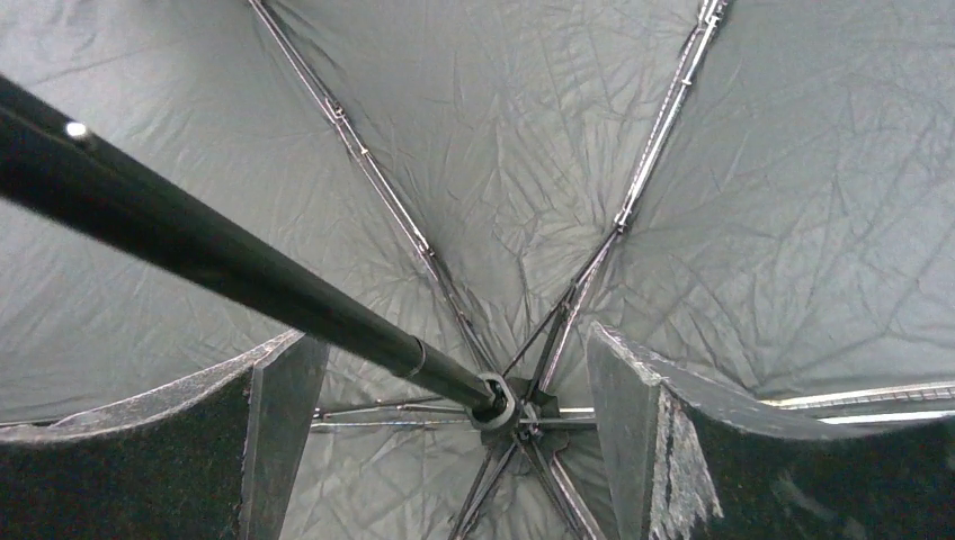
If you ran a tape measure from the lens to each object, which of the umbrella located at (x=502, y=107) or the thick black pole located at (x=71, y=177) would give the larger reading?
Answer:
the umbrella
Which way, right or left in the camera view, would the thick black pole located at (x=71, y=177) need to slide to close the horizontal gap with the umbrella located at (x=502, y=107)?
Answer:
right
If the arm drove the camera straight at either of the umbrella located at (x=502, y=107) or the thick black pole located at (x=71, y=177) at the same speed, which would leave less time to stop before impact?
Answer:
the thick black pole
